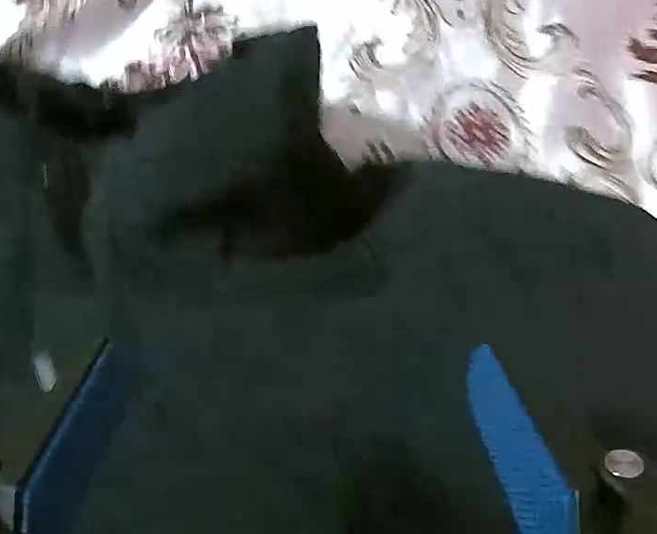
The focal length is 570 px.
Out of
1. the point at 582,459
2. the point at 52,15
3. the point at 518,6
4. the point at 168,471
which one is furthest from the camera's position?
the point at 52,15

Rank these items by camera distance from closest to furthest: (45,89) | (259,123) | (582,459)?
(582,459) → (259,123) → (45,89)

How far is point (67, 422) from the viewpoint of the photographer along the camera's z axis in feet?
0.261

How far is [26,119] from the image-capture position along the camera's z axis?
0.865 ft

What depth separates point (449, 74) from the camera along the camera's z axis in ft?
1.099

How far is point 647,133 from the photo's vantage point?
28.9cm

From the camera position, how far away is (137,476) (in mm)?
193

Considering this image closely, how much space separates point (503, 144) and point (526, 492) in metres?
0.255

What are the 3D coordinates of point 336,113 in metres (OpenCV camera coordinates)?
(0.005, -0.091, 0.335)

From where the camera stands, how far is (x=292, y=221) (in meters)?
0.248

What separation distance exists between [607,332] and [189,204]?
7.02 inches

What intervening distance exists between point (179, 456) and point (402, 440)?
0.261 feet

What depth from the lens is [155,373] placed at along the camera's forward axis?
21.7 cm

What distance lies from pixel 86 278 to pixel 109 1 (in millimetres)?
285

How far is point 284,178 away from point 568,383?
0.464 feet

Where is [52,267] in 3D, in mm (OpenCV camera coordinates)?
(-133, 3, 254)

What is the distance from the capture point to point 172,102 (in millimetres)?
254

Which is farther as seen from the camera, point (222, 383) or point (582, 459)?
point (222, 383)

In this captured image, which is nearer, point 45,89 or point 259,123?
point 259,123

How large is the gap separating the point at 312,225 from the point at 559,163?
145mm

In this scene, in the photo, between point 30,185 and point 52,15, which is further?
point 52,15

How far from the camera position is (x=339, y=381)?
203 millimetres

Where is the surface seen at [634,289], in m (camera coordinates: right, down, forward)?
(0.115, 0.011, 0.194)
